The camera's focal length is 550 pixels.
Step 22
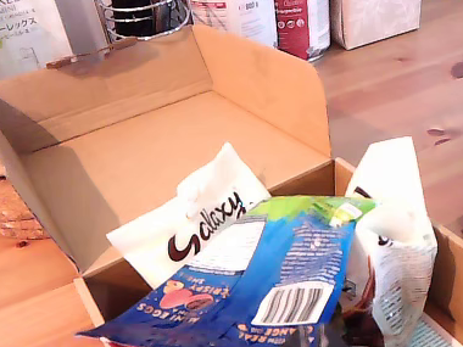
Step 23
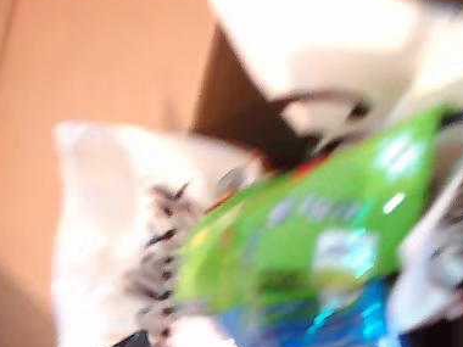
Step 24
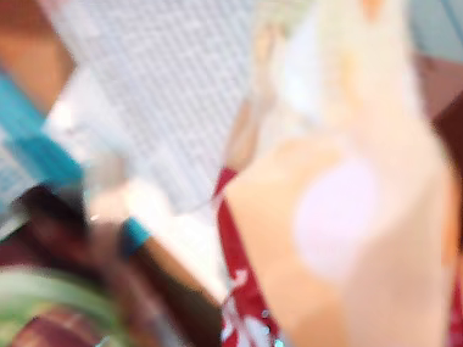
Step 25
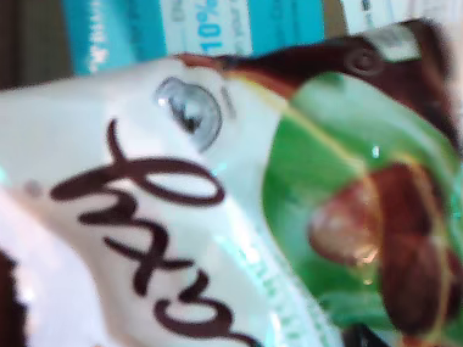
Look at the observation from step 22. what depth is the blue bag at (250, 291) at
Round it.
26 cm

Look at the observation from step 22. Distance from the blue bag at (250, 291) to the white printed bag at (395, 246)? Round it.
8 cm

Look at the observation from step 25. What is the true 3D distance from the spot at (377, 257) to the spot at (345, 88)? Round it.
4 cm

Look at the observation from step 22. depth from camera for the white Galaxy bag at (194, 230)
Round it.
35 cm

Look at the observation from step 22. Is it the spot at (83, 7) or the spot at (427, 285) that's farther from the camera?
the spot at (83, 7)

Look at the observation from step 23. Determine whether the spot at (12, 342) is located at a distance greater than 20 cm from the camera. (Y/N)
Y

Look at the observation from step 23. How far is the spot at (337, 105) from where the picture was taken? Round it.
16 cm

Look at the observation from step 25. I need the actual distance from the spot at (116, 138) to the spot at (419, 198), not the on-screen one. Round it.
7 cm

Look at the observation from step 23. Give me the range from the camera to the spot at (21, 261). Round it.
30 cm

